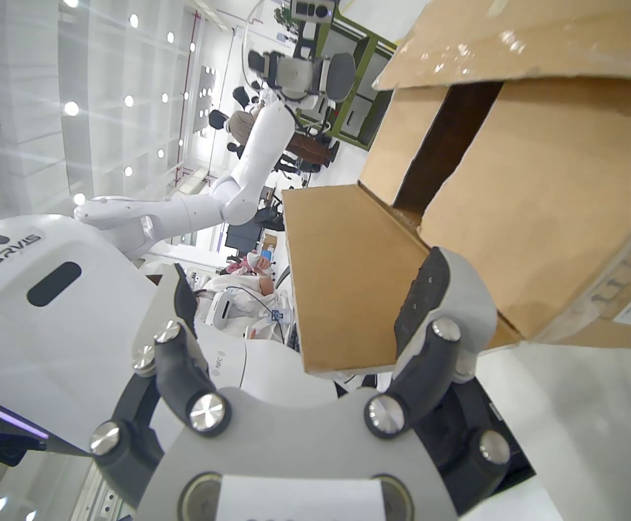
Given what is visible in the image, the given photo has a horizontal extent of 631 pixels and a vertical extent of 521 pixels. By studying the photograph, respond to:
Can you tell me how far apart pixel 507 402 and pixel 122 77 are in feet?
20.043

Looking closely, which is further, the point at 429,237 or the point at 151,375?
the point at 429,237

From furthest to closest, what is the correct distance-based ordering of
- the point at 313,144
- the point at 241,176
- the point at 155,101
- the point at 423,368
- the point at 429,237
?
1. the point at 155,101
2. the point at 313,144
3. the point at 241,176
4. the point at 429,237
5. the point at 423,368

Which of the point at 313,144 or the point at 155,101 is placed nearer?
the point at 313,144

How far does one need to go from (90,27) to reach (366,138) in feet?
15.206

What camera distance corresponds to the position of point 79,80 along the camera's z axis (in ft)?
10.649

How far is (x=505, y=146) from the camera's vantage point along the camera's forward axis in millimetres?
143

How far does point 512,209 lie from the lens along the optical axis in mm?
135

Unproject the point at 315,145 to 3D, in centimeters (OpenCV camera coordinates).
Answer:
(11.8, -144.8, 313.0)

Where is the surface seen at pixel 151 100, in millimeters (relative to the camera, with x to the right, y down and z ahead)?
(-3288, -3258, 4788)

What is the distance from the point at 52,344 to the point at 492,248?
0.410 metres

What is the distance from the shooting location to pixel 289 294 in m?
1.105

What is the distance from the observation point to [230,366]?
349 millimetres

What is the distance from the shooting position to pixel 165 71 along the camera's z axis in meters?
4.873

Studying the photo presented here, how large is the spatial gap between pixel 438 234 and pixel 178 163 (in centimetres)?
734.3

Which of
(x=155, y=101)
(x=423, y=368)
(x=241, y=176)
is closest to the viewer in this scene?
(x=423, y=368)

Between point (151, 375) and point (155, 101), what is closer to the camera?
point (151, 375)

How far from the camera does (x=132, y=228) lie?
0.477m

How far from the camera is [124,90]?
13.466ft

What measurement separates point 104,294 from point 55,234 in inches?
3.90

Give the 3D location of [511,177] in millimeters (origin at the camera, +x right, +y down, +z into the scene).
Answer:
(129, -47, 137)

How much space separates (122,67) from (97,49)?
582mm

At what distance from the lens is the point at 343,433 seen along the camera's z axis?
2.09 inches
